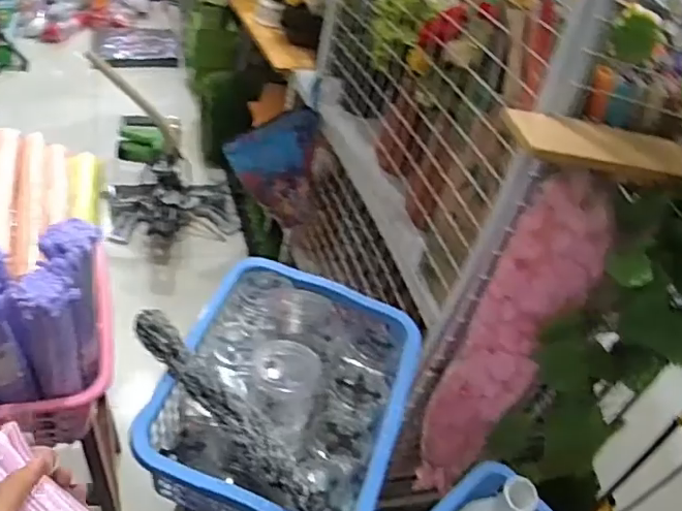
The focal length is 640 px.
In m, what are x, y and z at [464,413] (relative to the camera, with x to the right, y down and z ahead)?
(0.215, 0.248, 1.024)

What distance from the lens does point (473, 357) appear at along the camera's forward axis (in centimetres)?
98.1

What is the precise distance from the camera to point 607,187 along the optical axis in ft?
2.692

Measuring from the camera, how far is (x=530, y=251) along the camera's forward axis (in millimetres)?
899

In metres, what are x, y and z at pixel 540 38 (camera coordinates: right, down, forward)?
(0.311, -0.316, 0.863)

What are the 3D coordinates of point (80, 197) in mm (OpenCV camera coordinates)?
(-344, -83, 798)

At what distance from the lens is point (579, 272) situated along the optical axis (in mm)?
863

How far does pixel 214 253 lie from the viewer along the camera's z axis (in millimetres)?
2112

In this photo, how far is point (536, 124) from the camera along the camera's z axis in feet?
2.468

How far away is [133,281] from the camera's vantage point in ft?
6.649

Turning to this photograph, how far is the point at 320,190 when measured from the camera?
1.689m

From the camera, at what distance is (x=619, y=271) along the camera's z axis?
81.4 centimetres
